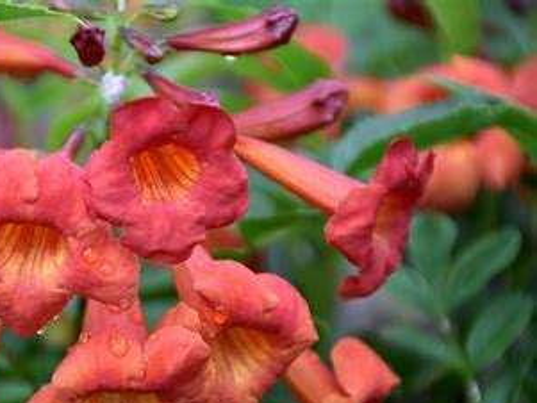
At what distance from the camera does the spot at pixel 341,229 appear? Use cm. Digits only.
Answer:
53.9
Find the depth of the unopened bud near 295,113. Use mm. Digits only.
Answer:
577
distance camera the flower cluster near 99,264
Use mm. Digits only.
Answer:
514
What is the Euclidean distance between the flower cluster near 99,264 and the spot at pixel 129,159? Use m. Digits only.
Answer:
0.026
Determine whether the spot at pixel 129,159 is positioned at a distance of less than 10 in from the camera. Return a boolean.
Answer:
False
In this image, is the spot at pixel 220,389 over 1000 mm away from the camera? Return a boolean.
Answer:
False
